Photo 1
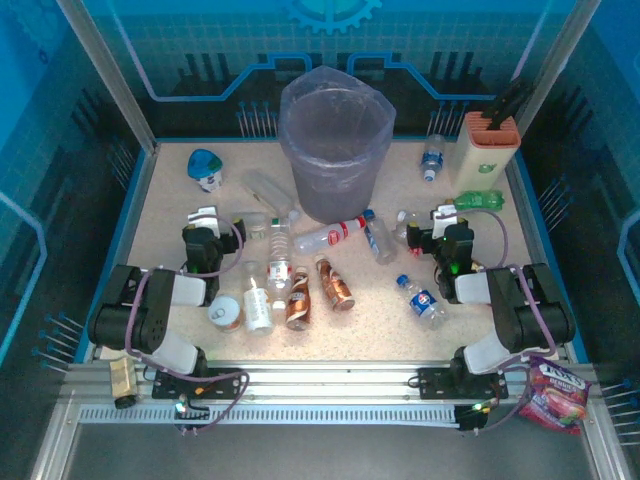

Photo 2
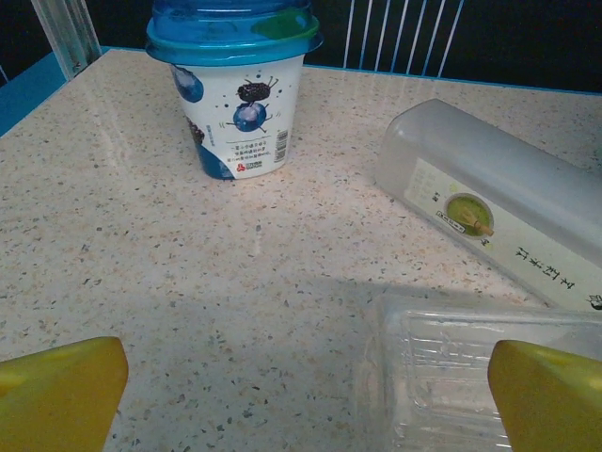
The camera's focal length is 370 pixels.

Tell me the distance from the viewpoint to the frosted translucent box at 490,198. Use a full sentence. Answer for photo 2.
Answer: The z-distance from the camera to the frosted translucent box at 490,198 is 19.3 centimetres.
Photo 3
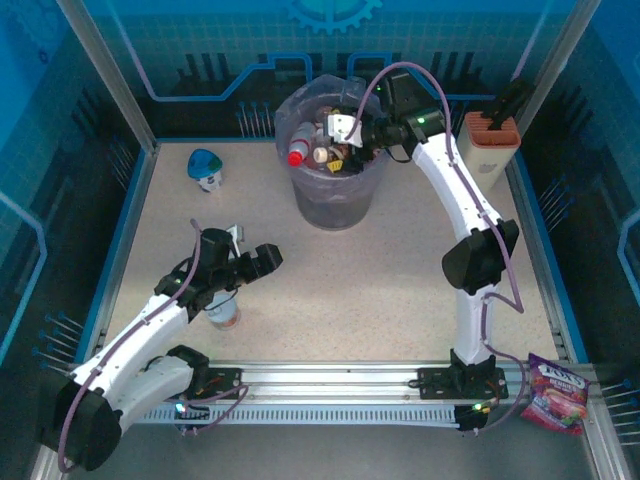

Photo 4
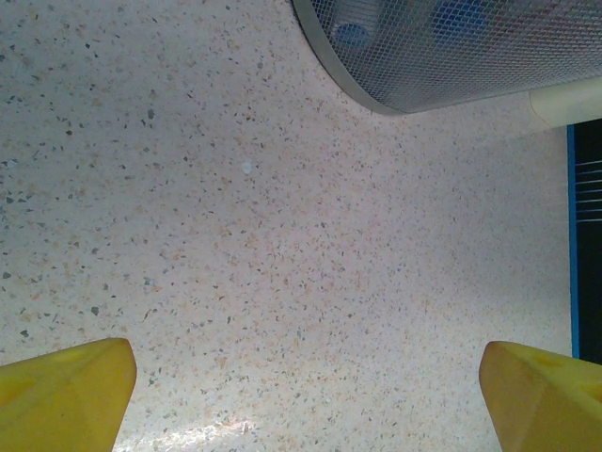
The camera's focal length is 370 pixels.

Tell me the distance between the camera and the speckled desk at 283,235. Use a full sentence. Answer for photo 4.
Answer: The estimated depth of the speckled desk at 283,235 from the camera is 24.8 centimetres.
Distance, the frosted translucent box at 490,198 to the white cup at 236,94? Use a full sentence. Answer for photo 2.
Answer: The real-world distance between the frosted translucent box at 490,198 and the white cup at 236,94 is approximately 15.0 centimetres.
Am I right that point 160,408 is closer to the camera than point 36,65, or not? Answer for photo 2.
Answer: Yep
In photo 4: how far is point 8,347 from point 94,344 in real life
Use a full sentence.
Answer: The direct distance between point 94,344 and point 8,347 works out to 10.5 centimetres.
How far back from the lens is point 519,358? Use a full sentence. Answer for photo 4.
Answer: Relative to the camera, point 519,358 sits at a depth of 7.8 centimetres.
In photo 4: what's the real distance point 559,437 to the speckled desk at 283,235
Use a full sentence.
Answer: The direct distance between point 559,437 and the speckled desk at 283,235 works out to 19.4 centimetres.
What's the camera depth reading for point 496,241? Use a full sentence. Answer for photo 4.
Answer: Relative to the camera, point 496,241 sits at a depth of 45.1 centimetres.
